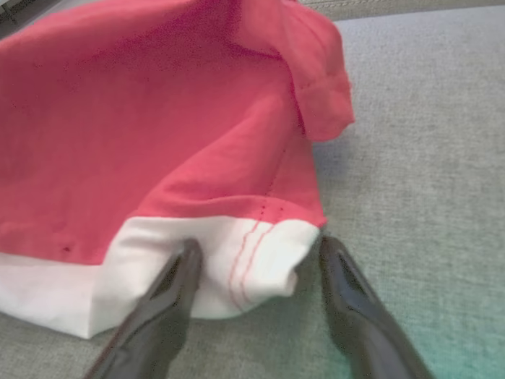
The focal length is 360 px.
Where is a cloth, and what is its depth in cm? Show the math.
Location: (14, 164)
Opposite edges: (44, 19), (109, 327)
Apparent size = √((109 - 44)² + (327 - 19)²) = 315 px
Actual size ≈ 10.4 cm
Depth = focal length × actual size / apparent size = 360 × 10.4 / 315 = 11.9 cm
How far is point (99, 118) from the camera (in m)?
0.129
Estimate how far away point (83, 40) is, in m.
0.117
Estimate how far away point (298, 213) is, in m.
0.106
